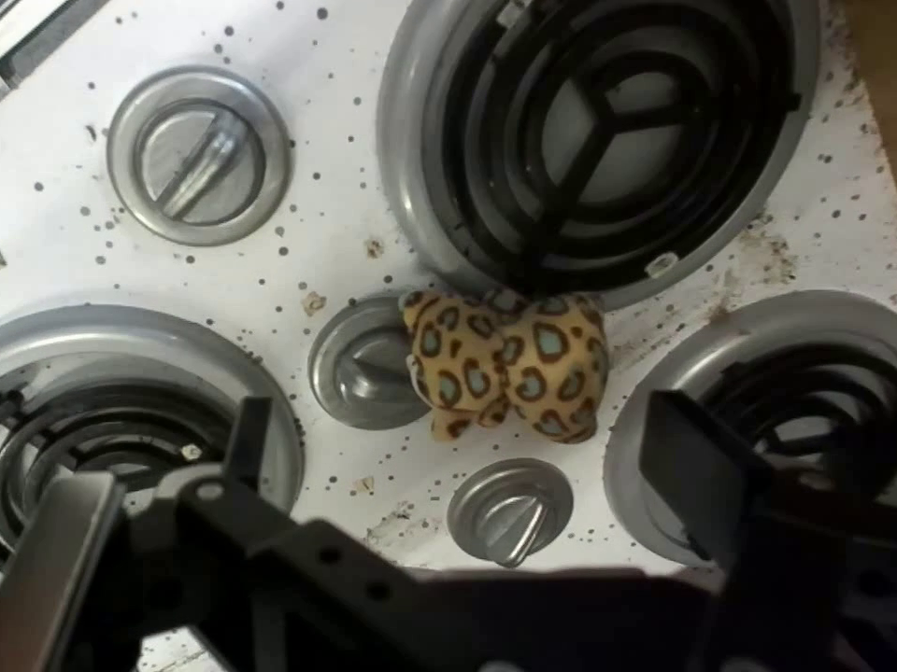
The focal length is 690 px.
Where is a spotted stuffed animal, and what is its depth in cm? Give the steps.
Pixel: (507, 353)
Endpoints: (408, 364), (608, 368)
Apparent size = √((608 - 408)² + (368 - 364)²) = 200 px
Actual size ≈ 6.0 cm
Distance from the camera = focal length × actual size / apparent size = 690 × 6.0 / 200 = 20.7 cm
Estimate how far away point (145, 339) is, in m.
0.22
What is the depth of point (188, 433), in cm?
23.5
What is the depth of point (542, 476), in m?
0.28
